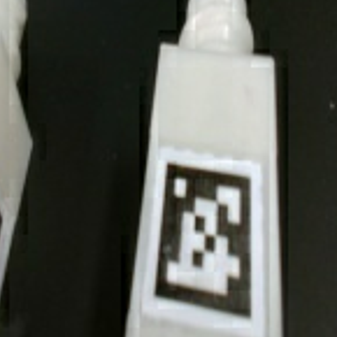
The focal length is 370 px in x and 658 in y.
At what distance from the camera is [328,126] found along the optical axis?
0.125 m

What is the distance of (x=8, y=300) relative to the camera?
0.348 ft

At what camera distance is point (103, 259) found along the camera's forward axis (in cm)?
11.0

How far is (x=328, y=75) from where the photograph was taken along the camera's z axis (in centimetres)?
13.2

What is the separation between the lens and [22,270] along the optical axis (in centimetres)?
10.9

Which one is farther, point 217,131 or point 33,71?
point 33,71

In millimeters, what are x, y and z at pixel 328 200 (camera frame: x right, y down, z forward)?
(50, 6, 115)

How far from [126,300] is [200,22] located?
0.050 metres

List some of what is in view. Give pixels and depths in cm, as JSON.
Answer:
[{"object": "black-and-white tag", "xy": [208, 231], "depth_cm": 7.9}, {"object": "leg", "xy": [212, 110], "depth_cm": 8.9}]

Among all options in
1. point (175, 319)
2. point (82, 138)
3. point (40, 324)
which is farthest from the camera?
point (82, 138)

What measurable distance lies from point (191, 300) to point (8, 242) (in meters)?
0.064

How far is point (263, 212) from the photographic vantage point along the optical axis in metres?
0.080

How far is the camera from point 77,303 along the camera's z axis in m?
0.105

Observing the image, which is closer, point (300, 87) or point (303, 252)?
point (303, 252)

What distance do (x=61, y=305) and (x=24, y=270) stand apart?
0.014 metres

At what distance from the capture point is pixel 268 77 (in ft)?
0.303

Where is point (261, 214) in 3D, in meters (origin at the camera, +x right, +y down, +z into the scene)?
(0.020, 0.006, 0.080)
